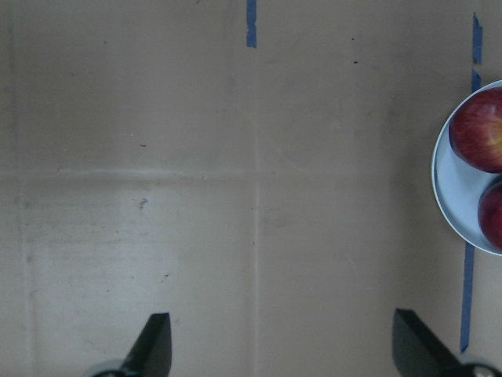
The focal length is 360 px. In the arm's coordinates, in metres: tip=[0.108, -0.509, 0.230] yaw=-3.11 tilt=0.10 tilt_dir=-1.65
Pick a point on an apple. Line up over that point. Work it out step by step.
Apple: pixel (476, 122)
Spot straight below the gripper: (263, 242)
Gap right in the picture ≈ 0.187 m
Gap up in the picture ≈ 0.110 m
Picture right, in the arm's axes = (cos(yaw), sin(yaw)) = (cos(-3.11), sin(-3.11)) = (-1.000, -0.032)
Picture up, in the arm's axes = (-sin(yaw), cos(yaw)) = (0.032, -1.000)
Move = gap right × picture right + gap up × picture up = 0.187 × (-1.000, -0.032) + 0.110 × (0.032, -1.000) = (-0.183, -0.116) m
Target = tip + move = (0.108, -0.509) + (-0.183, -0.116) = (-0.075, -0.625) m
Length of the move = √((-0.183)² + (-0.116)²) = 0.217 m
Lined up before the move (within 0.02 m)? 0.217 ≥ 0.02, so no
